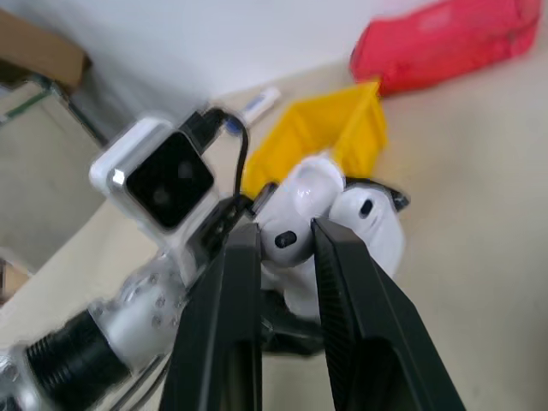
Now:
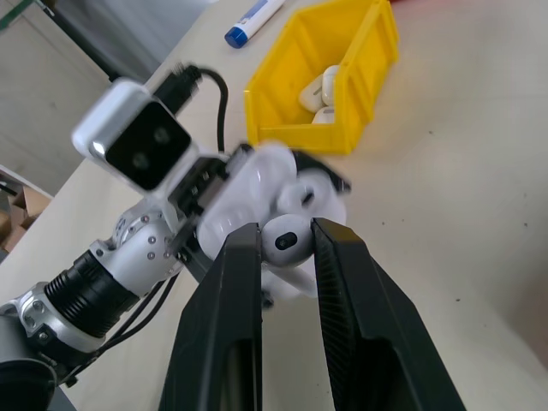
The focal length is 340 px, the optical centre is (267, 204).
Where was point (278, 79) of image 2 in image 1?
[276, 158]
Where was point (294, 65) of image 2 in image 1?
[291, 147]
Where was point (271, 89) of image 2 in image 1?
[269, 167]
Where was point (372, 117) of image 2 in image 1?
hidden
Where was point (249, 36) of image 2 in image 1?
[248, 125]
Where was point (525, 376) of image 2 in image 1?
out of view
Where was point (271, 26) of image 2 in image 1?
[268, 118]
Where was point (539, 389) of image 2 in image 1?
out of view
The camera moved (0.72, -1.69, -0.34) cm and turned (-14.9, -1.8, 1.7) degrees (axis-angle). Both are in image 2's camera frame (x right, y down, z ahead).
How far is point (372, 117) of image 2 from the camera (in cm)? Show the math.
Match in image 1: hidden, so can't triangulate
Depth by eye ≈ 36.0 cm
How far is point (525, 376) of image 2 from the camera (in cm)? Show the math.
Match in image 1: out of view, so can't triangulate
Depth by eye ≈ 18.9 cm
